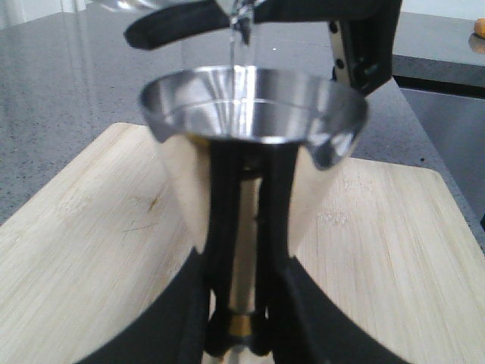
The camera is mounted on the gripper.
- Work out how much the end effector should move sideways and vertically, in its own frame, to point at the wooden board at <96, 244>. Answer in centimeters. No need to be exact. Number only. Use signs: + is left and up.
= [8, -4]
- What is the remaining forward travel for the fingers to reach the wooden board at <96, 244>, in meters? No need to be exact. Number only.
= 0.08
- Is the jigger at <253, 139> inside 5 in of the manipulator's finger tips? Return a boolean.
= True
